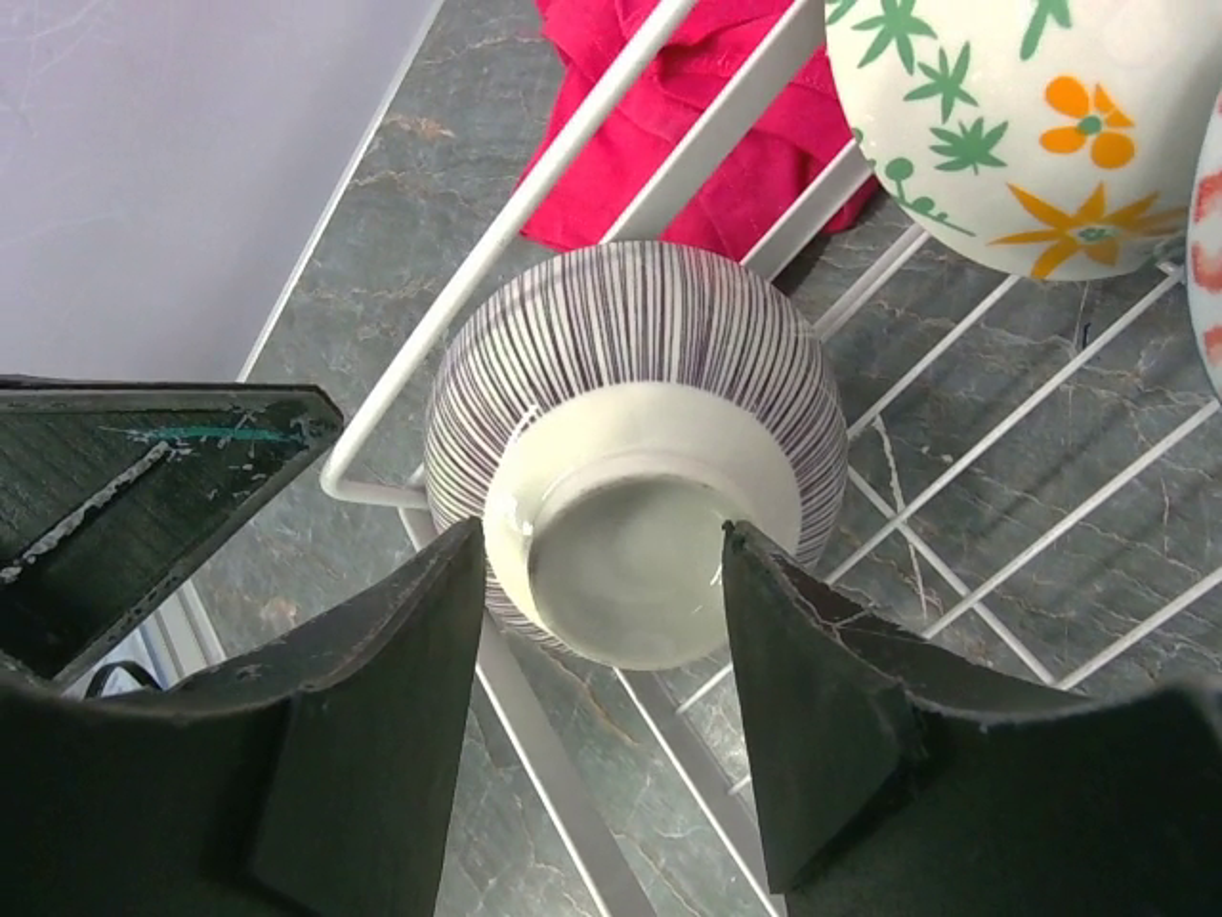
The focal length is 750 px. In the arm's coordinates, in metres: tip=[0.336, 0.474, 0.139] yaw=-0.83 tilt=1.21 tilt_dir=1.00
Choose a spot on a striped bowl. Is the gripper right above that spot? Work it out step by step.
Striped bowl: pixel (669, 348)
Spot straight below the gripper: (601, 545)
Error right in the image ~ 0.015 m
Error up in the image ~ 0.040 m
Image right, in the arm's axes = (cos(yaw), sin(yaw)) = (cos(-0.83), sin(-0.83)) = (0.675, -0.738)
Image up, in the arm's axes = (-sin(yaw), cos(yaw)) = (0.738, 0.675)
Move = error right * image right + error up * image up = 0.015 * (0.675, -0.738) + 0.040 * (0.738, 0.675) = (0.040, 0.016) m
Goal = tip + move = (0.336, 0.474) + (0.040, 0.016) = (0.376, 0.490) m
Distance to move = sqrt(0.040**2 + 0.016**2) = 0.043 m
Lined up (within 0.02 m)? 0.043 >= 0.02, so no
